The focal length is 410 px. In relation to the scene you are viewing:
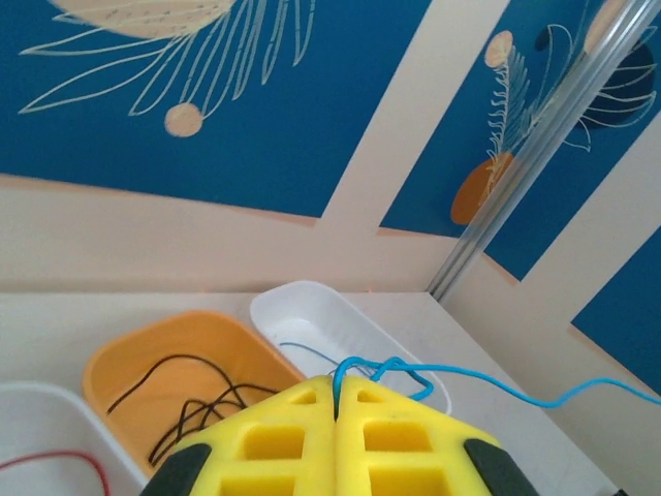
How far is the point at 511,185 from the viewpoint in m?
0.782

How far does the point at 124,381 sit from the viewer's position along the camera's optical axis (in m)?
0.356

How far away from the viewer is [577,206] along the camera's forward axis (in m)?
0.715

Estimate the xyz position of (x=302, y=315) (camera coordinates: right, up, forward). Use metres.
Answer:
(-0.040, -0.095, 0.564)

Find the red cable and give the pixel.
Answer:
(64, 454)

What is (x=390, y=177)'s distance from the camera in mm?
613

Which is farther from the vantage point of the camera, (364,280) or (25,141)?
(364,280)

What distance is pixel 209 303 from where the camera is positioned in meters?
0.526

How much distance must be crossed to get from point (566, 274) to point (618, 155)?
216 mm

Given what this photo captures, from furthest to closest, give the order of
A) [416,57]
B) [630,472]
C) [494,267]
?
[494,267]
[630,472]
[416,57]

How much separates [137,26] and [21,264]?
258mm

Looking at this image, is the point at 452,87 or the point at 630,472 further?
the point at 630,472

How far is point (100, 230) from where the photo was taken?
42.4 cm

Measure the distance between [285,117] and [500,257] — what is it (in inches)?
21.75

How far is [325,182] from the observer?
0.550m

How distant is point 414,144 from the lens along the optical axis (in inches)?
23.49

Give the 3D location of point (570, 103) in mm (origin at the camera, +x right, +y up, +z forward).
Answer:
(422, 253, 709)

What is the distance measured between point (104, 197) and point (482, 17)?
0.502 meters
